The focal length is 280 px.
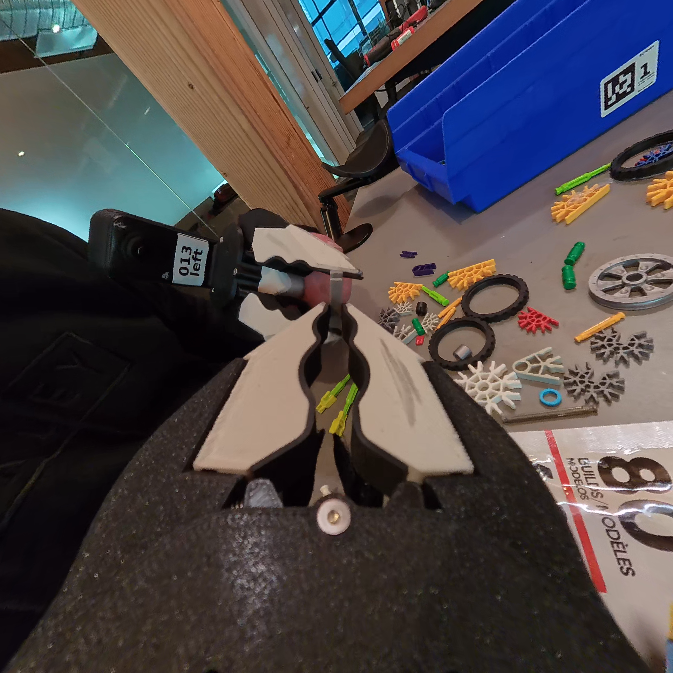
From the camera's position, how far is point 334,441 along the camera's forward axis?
0.216 m

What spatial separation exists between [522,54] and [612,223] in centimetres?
14.0

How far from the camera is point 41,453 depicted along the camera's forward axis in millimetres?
197

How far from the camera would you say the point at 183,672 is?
36 millimetres

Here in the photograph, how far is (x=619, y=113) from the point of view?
0.245 m

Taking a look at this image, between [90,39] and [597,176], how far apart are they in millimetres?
4582

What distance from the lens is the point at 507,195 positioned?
283 mm

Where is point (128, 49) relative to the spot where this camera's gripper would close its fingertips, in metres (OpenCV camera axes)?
(-0.406, -0.546, 0.399)

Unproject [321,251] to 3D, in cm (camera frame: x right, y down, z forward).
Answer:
(-0.9, -4.9, 16.2)

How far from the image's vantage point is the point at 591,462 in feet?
0.386

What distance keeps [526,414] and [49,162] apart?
2.433 metres

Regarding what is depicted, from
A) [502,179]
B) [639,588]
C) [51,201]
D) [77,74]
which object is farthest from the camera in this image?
[77,74]

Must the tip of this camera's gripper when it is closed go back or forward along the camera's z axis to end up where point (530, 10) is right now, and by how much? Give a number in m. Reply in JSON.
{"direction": "forward", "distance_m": 0.184}

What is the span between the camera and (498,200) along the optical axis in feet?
0.931

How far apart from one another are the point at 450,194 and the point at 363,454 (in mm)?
282

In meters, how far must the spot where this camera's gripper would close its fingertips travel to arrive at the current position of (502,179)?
0.239

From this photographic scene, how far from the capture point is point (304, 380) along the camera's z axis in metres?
0.089

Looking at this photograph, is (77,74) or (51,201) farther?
(77,74)

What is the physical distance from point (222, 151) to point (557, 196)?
69.0 cm

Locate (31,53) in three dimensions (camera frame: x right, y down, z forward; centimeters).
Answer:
(-237.3, -220.4, 219.8)

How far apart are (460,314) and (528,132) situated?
0.573 ft

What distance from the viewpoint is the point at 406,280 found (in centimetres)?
29.5

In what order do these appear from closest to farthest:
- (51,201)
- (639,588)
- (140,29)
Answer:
1. (639,588)
2. (140,29)
3. (51,201)

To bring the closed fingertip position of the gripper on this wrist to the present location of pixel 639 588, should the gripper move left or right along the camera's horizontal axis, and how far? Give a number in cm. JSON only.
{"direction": "right", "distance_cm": 9.9}

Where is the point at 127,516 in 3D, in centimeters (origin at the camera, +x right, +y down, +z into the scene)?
(-4.1, 3.5, 5.5)

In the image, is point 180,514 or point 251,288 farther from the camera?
point 251,288
